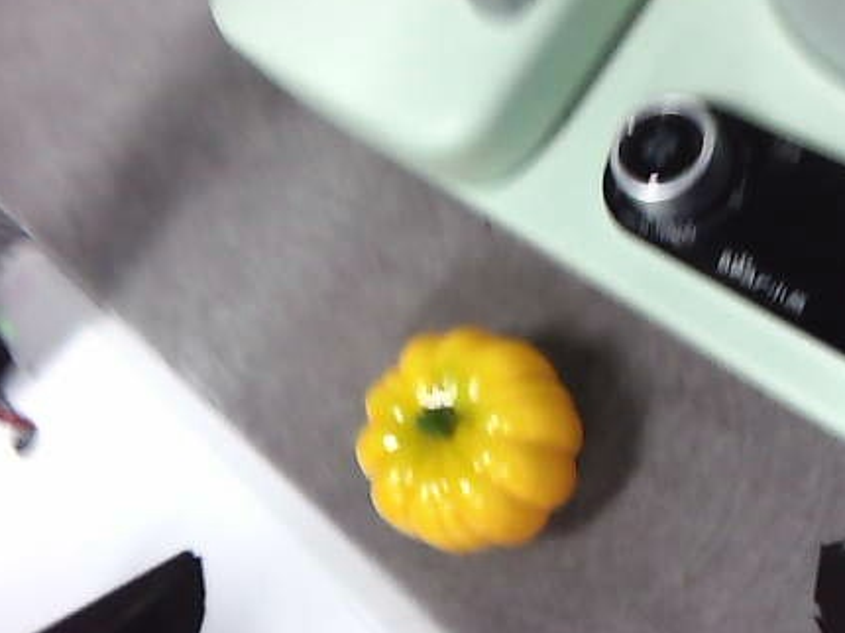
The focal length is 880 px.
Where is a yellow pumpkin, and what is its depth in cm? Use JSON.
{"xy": [472, 437], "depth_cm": 30.1}
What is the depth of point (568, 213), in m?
0.296
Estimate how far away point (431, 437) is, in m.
0.308
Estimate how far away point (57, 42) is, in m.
0.547
